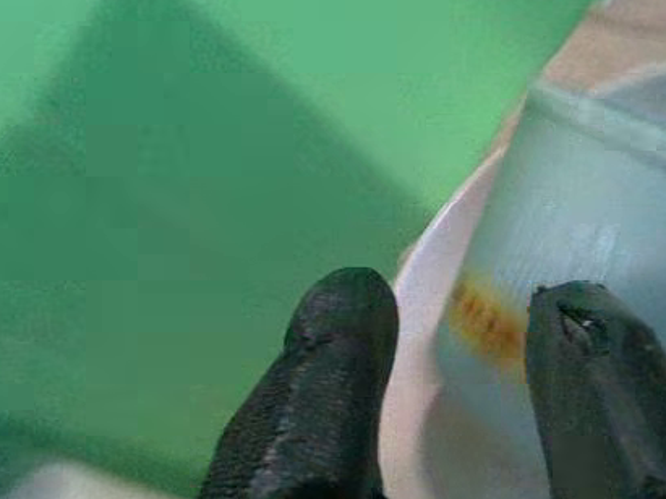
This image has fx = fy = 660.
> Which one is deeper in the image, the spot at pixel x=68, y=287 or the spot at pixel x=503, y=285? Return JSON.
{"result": "spot at pixel x=68, y=287"}
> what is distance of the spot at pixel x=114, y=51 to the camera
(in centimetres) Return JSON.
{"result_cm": 24.5}
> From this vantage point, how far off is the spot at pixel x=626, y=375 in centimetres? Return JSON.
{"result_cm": 6.9}
